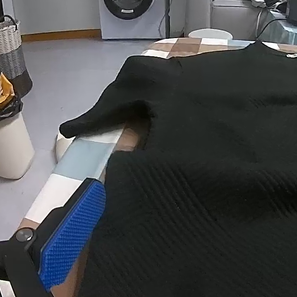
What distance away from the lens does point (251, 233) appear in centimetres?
23.2

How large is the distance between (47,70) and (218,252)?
2090mm

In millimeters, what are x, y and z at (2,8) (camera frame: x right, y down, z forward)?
(-1794, -1466, 2322)

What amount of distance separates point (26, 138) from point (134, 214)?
3.245 feet

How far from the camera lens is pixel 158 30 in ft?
6.790

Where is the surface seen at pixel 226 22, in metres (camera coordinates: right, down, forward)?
(0.542, -0.913, 1.654)

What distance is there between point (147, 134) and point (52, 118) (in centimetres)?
118.4

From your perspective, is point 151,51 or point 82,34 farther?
point 82,34

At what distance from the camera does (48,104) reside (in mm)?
1542

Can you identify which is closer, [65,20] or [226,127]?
[226,127]

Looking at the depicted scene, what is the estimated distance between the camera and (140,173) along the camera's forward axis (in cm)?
29.9

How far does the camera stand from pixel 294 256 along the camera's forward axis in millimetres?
200

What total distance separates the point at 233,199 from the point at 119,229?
12.1cm

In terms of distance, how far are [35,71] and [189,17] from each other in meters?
1.339

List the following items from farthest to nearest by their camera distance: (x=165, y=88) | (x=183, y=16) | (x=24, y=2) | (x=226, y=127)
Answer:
(x=24, y=2) → (x=183, y=16) → (x=165, y=88) → (x=226, y=127)

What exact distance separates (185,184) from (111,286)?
0.136 meters

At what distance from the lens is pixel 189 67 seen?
518 mm

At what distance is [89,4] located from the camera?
220.5 centimetres

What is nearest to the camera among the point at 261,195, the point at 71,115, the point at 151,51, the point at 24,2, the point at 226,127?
the point at 261,195

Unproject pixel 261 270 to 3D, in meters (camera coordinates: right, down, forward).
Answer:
(0.094, 0.114, 0.199)

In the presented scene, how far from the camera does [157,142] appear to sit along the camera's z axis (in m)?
0.352

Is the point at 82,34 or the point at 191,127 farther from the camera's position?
the point at 82,34

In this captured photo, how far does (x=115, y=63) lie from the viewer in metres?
1.895
